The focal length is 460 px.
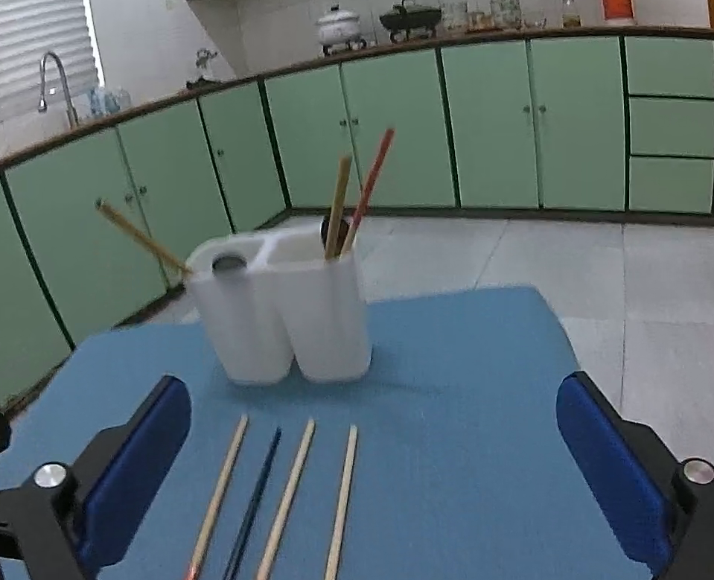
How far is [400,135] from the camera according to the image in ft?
6.299

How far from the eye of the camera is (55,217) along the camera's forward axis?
4.307ft

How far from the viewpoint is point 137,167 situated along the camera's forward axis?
1.566 metres

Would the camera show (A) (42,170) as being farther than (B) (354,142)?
No

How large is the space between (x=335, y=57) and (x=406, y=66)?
0.351m

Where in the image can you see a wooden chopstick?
(365, 194)

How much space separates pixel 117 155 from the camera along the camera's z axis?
1479mm

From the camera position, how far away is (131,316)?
5.446 ft

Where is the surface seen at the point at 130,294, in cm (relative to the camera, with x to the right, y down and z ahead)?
(-87.5, 3.3, 162.1)

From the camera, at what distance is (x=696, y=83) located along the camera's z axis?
1196mm

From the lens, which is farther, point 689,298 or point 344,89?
point 344,89

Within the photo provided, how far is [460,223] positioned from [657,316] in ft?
3.283

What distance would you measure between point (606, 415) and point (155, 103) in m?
1.909

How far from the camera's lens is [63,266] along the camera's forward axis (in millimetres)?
1364

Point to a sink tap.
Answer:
(71,109)

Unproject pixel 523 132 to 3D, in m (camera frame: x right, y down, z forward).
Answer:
(0.659, -0.615, 1.653)

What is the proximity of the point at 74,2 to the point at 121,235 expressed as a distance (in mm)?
1284

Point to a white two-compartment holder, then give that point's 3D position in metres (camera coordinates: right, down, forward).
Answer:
[291, 313], at (-0.054, 0.020, 0.375)

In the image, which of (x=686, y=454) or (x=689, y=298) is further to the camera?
(x=689, y=298)

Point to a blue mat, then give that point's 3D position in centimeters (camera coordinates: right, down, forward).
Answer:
(447, 336), at (8.8, 4.6, 43.8)

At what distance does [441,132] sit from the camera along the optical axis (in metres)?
1.825
